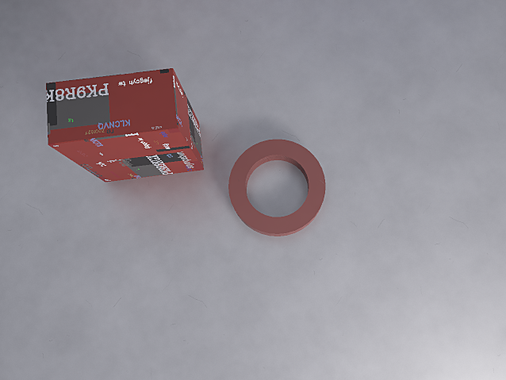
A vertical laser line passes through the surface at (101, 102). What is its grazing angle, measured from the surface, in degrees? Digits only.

90

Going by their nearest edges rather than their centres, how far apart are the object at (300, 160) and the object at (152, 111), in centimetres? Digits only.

4

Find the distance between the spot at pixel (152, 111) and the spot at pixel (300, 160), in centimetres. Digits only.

20

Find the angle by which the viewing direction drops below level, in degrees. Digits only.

77

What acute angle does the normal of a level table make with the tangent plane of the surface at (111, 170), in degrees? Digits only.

0

